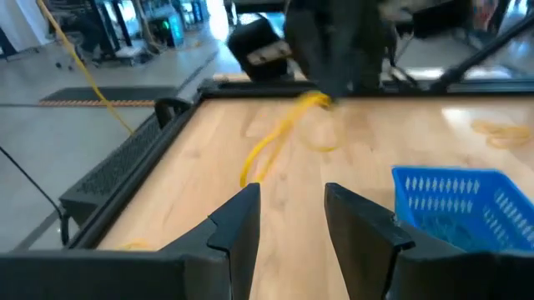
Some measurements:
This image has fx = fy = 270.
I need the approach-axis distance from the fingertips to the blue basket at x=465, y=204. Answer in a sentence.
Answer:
The blue basket at x=465, y=204 lies ahead of the gripper tips, along the gripper axis, by 16.4 cm.
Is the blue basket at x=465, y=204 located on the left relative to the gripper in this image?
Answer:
No.
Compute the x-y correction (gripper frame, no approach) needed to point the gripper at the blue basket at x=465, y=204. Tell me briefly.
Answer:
Go 20.8 cm to the right and 10.0 cm down.
